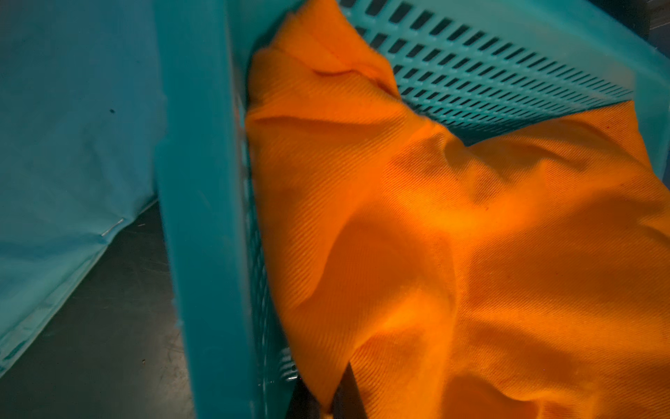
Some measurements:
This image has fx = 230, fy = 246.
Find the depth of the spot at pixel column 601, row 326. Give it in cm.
approx. 14.3 cm
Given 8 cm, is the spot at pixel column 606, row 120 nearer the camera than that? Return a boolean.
false
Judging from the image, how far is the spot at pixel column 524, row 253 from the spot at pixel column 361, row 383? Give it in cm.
approx. 14.3 cm
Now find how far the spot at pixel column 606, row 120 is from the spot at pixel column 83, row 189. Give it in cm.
approx. 33.3 cm
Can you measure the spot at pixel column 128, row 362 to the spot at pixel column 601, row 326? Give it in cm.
approx. 29.1 cm
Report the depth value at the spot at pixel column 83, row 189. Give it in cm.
approx. 12.0 cm
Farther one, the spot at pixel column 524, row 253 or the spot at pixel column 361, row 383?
the spot at pixel column 524, row 253
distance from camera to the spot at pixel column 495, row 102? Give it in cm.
approx. 14.6 cm
